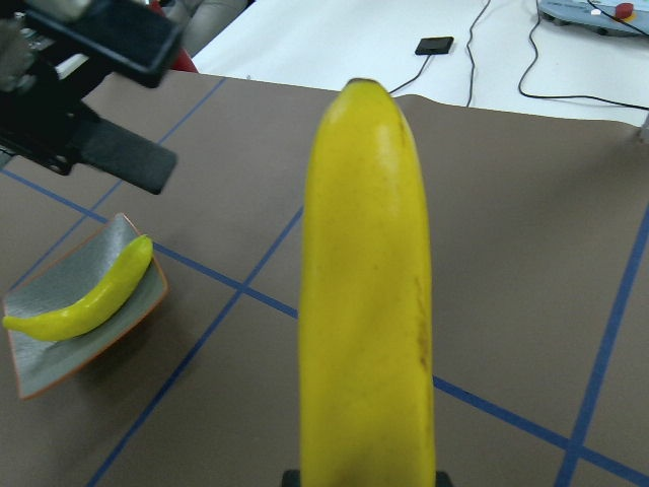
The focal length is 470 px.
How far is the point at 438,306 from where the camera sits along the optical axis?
1.668ft

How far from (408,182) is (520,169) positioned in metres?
0.523

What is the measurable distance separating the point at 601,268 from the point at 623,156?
164 millimetres

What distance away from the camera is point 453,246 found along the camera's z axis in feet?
1.807

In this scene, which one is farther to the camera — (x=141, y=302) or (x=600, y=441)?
(x=141, y=302)

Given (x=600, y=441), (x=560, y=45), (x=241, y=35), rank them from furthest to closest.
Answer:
(x=241, y=35) > (x=560, y=45) > (x=600, y=441)

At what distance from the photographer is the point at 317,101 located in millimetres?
829

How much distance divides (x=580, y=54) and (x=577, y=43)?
0.037 m

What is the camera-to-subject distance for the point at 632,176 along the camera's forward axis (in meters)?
0.532

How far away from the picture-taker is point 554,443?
394 millimetres

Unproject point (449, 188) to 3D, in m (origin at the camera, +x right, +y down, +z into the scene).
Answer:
(0.162, -0.070, 0.609)

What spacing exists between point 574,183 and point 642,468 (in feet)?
1.026

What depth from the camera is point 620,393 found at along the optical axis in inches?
15.83

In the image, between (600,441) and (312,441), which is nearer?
(312,441)

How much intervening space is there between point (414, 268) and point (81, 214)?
86.6 cm

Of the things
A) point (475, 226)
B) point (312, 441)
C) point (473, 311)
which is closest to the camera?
point (312, 441)

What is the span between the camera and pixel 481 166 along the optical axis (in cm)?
61.4

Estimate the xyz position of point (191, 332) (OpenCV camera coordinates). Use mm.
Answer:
(-170, 115, 595)

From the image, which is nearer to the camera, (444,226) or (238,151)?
(444,226)

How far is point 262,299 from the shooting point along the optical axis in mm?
592

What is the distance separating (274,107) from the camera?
2.834 ft

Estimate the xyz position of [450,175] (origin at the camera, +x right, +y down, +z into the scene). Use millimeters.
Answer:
(167, -89, 622)

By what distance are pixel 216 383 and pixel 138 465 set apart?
11.5cm
